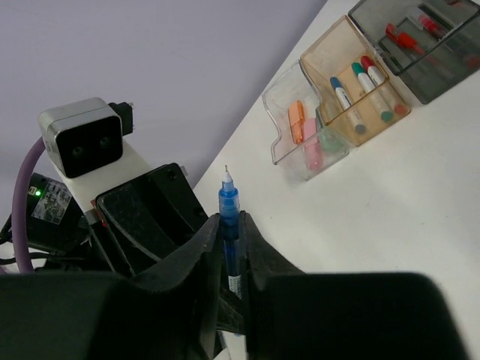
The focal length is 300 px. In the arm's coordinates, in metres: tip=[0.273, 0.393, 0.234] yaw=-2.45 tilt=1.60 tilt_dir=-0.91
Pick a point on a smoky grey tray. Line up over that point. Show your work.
Smoky grey tray: pixel (450, 61)
Spot straight below the gripper: (411, 311)
Error right in the picture ≈ 0.134 m
Error up in the picture ≈ 0.186 m
Picture right, in the arm's axes = (cos(yaw), sin(yaw)) = (cos(-2.45), sin(-2.45)) = (-0.770, -0.638)
Picture up, in the arm's axes = (-sin(yaw), cos(yaw)) = (0.638, -0.770)
Move = error right × picture right + error up × picture up = 0.134 × (-0.770, -0.638) + 0.186 × (0.638, -0.770) = (0.015, -0.229) m
Goal = tip + move = (0.273, 0.393) + (0.015, -0.229) = (0.288, 0.164) m
Length of the move = √(0.015² + (-0.229)²) = 0.229 m
Lined up before the move (within 0.02 m)? 0.229 ≥ 0.02, so no
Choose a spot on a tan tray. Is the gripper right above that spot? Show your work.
Tan tray: pixel (322, 75)
Spot straight below the gripper: (411, 311)
Error right in the picture ≈ 0.015 m (measured in the arm's xy plane; from this camera angle, the point appears left of the landing spot)
Error up in the picture ≈ 0.332 m
Picture right, in the arm's axes = (cos(yaw), sin(yaw)) = (cos(-2.45), sin(-2.45)) = (-0.770, -0.638)
Picture up, in the arm's axes = (-sin(yaw), cos(yaw)) = (0.638, -0.770)
Move = error right × picture right + error up × picture up = 0.015 × (-0.770, -0.638) + 0.332 × (0.638, -0.770) = (0.200, -0.265) m
Goal = tip + move = (0.273, 0.393) + (0.200, -0.265) = (0.473, 0.128) m
Length of the move = √(0.200² + (-0.265)²) = 0.332 m
Lined up (within 0.02 m)? 0.332 ≥ 0.02, so no
